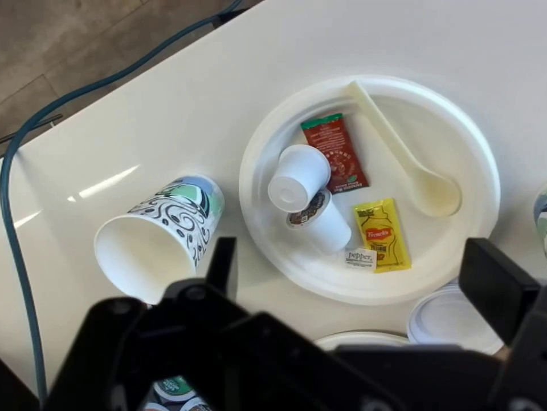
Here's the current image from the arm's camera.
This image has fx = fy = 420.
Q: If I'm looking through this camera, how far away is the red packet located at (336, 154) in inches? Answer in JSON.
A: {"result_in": 14.6}
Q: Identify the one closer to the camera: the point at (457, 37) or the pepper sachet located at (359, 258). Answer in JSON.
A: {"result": "point at (457, 37)"}
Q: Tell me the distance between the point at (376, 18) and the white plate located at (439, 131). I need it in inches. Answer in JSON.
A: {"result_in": 4.0}
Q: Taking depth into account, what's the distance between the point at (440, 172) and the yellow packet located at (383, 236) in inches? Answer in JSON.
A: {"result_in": 3.1}
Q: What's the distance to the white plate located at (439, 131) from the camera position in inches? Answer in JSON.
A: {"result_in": 13.5}
